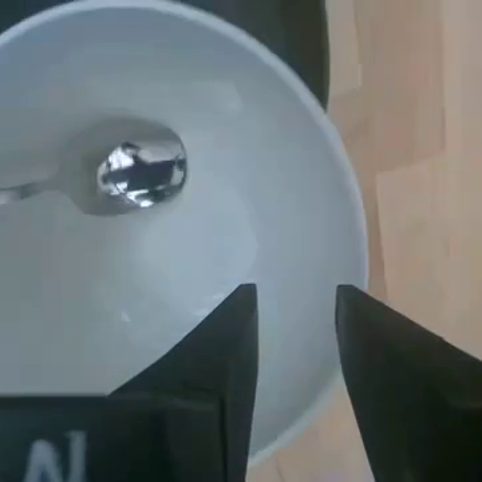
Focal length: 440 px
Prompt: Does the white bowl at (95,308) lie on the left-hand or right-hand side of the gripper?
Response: Left, as far as I can tell.

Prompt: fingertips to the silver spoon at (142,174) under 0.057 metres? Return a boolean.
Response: False

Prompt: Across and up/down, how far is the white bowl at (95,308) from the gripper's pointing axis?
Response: It's 0.085 metres left and 0.045 metres down in the gripper's frame.

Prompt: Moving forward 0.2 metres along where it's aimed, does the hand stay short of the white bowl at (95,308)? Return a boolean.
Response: False

